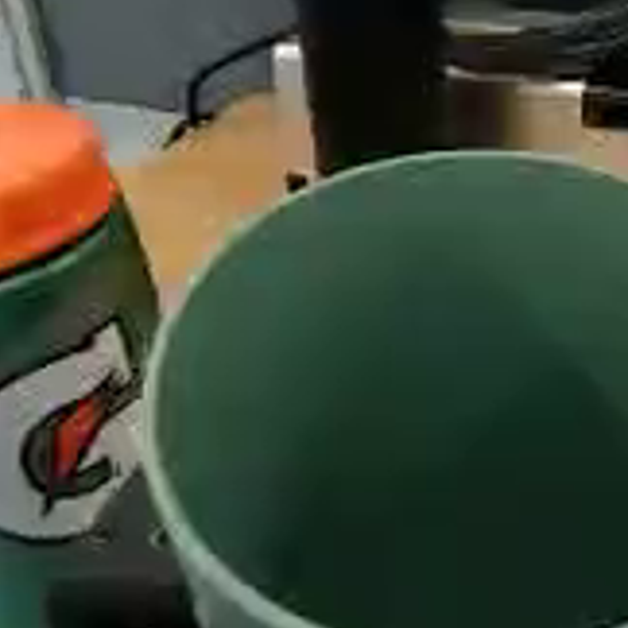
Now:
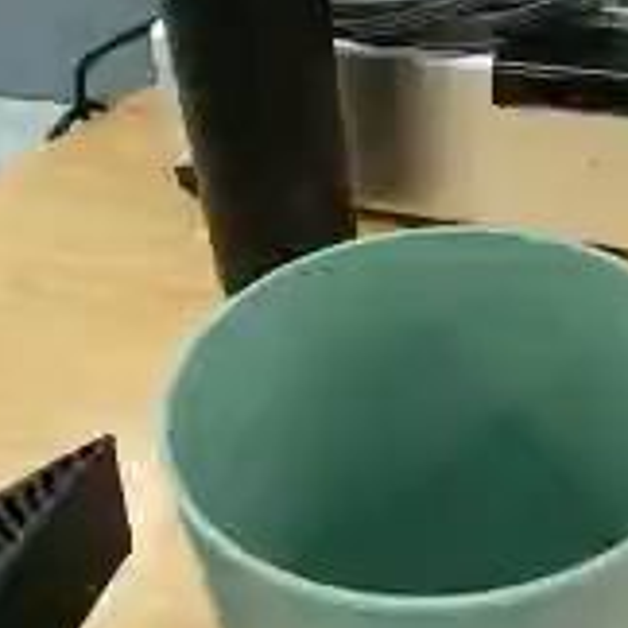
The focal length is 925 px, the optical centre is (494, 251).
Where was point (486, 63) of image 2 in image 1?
[577, 89]
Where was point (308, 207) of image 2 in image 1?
hidden
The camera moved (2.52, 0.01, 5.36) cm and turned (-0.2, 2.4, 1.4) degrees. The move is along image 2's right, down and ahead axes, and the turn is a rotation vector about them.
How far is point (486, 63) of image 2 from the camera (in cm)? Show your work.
In image 1: (577, 89)
Lens distortion: small
Corrected for the turn = (577, 89) rotated by (0.2, -2.4, -1.4) degrees = (534, 85)
Disparity in x = 534 - 486 = 48 px
Pixels from centre = 534 - 494 = 40 px
Depth = (focal length * move right - pixels from centre * move ahead) / disparity = (925 * 2.52 - 40 * 5.36) / 48 = (2331 - 214.4) / 48 = 2116.6 / 48 = 44.1 cm
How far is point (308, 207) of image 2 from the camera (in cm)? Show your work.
In image 1: hidden, so can't triangulate
Depth ~ 42.0 cm
